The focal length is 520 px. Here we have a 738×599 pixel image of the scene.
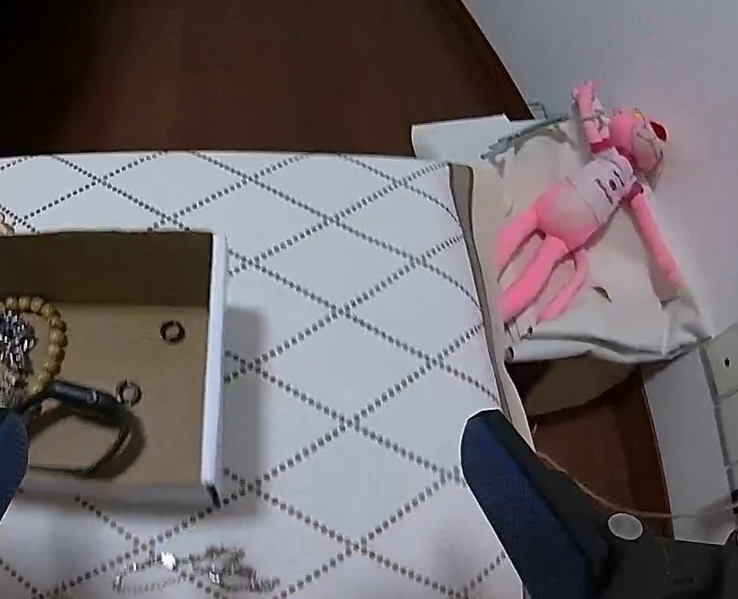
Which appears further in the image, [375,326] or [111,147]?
[111,147]

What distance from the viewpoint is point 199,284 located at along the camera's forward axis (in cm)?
27.1

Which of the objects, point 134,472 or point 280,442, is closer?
point 134,472

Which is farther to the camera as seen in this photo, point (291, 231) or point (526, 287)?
point (526, 287)

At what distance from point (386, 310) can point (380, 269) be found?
1.13 inches

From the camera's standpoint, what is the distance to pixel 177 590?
217mm

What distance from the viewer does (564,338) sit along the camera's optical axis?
0.579 meters

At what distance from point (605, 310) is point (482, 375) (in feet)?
1.400

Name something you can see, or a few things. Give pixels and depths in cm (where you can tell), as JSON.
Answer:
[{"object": "thin silver chain", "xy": [201, 570]}, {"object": "table", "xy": [331, 282], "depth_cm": 31.9}, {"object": "black watch", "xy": [87, 426], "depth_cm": 24.1}, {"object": "bead bracelet", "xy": [53, 320]}, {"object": "open white cardboard box", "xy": [211, 358], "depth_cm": 20.6}, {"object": "pink plush toy", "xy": [586, 214], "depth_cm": 68.6}]

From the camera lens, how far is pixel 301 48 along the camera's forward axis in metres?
1.127

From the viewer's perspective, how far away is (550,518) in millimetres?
79

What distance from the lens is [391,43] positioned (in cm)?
120.6

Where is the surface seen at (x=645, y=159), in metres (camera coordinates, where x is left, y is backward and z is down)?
(-0.408, -0.661, -0.185)

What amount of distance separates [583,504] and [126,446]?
23.2 centimetres

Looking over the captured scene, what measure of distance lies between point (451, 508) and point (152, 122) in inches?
36.89

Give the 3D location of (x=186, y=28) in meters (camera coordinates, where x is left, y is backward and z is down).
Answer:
(0.419, -1.100, -0.666)

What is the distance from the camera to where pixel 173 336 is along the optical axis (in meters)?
0.278

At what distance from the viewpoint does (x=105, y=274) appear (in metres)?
0.253
